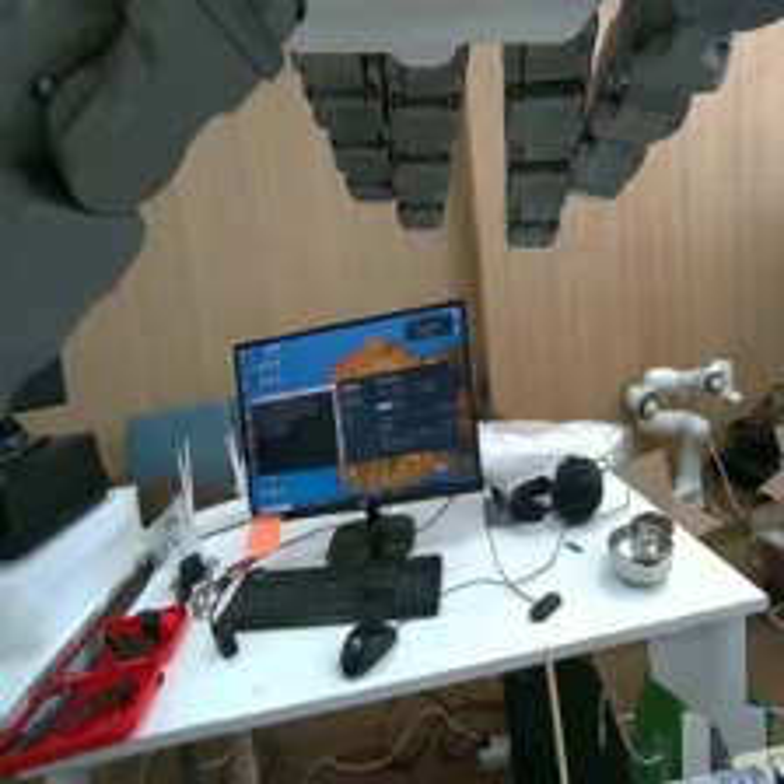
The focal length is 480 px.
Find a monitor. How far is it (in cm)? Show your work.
Location: (369, 414)
Edge pixels: (242, 433), (475, 405)
Apparent span = sqrt((475 - 242)^2 + (433 - 405)^2) = 235 px
True span: about 54.2 cm
Distance from the camera = focal length * true span / apparent span = 480 * 54.2 / 235 = 110.7 cm
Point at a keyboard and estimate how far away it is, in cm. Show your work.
Location: (386, 589)
Edge pixels: (231, 602), (437, 586)
Apparent span = sqrt((437 - 231)^2 + (602 - 586)^2) = 207 px
True span: about 42.9 cm
Distance from the camera = focal length * true span / apparent span = 480 * 42.9 / 207 = 99.5 cm
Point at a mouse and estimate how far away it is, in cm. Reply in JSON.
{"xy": [365, 642], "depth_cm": 78.5}
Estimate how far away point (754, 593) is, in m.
0.77
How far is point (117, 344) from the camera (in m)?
2.70
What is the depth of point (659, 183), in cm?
251.0
